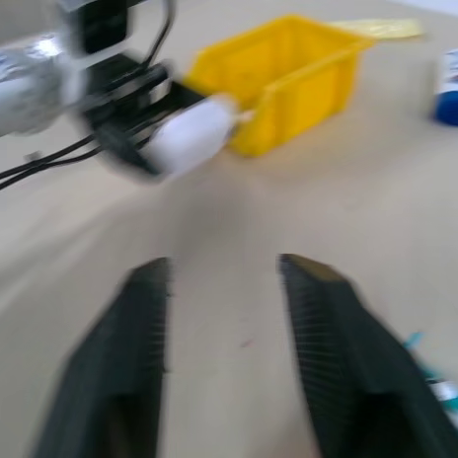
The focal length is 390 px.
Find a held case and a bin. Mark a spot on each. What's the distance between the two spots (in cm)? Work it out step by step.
Held case: pixel (191, 134), depth ≈ 22.2 cm
Bin: pixel (291, 58), depth ≈ 47.6 cm
Offset across the image ≈ 19.5 cm
Depth offset = 47.6 − 22.2 = 25.4 cm
Distance = √(offset across the image² + depth offset²) = √(19.5² + 25.4²) = 32.0 cm
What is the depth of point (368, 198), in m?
0.350
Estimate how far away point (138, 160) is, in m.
0.242
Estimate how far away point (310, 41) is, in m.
0.447
